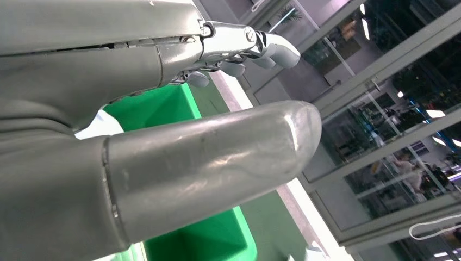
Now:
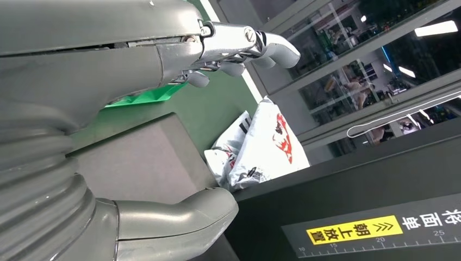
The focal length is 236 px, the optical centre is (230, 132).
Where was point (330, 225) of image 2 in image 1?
out of view
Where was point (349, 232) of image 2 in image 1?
out of view
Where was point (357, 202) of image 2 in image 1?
out of view
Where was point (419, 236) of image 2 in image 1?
out of view
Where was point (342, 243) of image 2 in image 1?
out of view
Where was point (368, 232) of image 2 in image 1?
out of view
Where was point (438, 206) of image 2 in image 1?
out of view
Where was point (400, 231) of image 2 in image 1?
out of view
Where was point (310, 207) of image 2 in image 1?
out of view
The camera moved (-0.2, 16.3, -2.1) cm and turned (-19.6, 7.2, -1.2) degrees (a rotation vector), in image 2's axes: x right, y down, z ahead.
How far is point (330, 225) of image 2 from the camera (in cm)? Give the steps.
Match in image 1: out of view, so can't triangulate
Estimated depth ≈ 25.5 cm
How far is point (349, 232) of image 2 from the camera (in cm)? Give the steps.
Match in image 1: out of view, so can't triangulate
Estimated depth ≈ 24.9 cm
